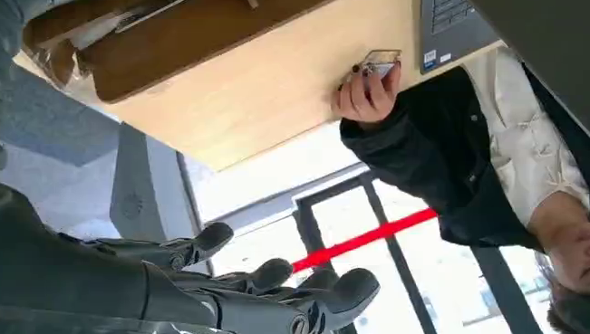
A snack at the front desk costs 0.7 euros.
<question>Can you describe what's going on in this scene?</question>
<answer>The view appears upside down, with a dark robotic hand reaching in from the lower left. A person in a black jacket and cream top holds a small, flat object over a light wooden table with part of a laptop on it. Behind them are bright glass panels with dark frames and a red stripe.</answer>
<question>what's the real distance the laptop at (452, 5) to the surface at (78, 131)</question>
<answer>65.0 inches</answer>
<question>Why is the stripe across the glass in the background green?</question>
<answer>It's actually red, not green.</answer>
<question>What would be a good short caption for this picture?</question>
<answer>Robot hand near a person at a desk</answer>
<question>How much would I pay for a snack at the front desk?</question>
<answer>A snack at the front desk costs 0.7 euros.</answer>
<question>More than 12 inches between the camera and the point at (381, 59)?</question>
<answer>yes</answer>
